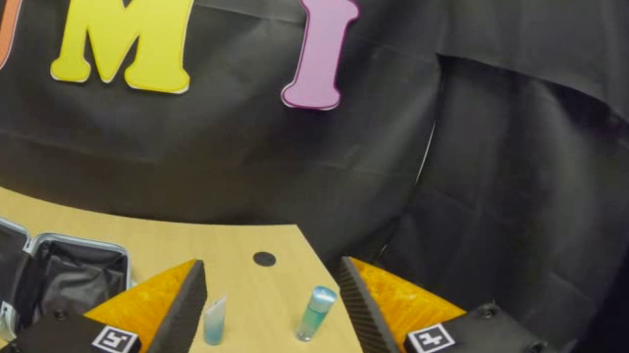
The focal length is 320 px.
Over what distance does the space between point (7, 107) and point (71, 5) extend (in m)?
0.320

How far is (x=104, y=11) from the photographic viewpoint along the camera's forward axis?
49.3cm

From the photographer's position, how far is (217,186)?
77.7cm

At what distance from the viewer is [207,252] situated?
0.720m

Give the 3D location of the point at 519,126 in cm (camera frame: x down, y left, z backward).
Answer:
(-14.1, -58.9, -77.4)

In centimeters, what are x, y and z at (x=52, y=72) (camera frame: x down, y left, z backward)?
(-25.3, 57.0, -50.0)

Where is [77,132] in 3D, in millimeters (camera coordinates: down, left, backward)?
(-103, 533, -581)

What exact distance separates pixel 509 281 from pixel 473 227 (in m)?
0.231

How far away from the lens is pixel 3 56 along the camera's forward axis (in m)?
0.431

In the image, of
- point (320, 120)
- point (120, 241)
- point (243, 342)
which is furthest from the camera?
point (320, 120)

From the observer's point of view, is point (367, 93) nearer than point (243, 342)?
No

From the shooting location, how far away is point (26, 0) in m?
0.397

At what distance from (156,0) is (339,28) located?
17.00 inches

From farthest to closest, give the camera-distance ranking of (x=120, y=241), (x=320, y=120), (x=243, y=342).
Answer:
(x=320, y=120) → (x=120, y=241) → (x=243, y=342)

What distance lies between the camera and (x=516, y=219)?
2.560ft

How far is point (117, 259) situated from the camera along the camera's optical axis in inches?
19.32

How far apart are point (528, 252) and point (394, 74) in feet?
2.297

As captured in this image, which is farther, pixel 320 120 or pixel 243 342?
pixel 320 120

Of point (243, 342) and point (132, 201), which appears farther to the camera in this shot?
point (132, 201)

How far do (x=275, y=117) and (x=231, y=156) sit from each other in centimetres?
15.0

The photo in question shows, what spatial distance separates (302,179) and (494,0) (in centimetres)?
85.1

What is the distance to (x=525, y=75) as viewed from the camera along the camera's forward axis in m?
0.731

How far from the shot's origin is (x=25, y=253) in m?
0.375
